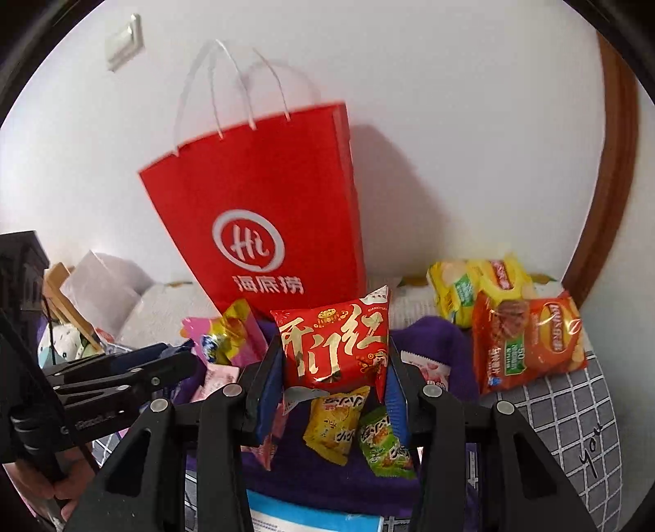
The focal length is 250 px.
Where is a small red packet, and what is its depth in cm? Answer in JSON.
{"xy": [335, 346], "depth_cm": 10.2}
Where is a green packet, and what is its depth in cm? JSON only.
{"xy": [387, 458], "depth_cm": 17.0}
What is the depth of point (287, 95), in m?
0.251
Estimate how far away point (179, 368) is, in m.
0.135
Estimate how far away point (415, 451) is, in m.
0.197
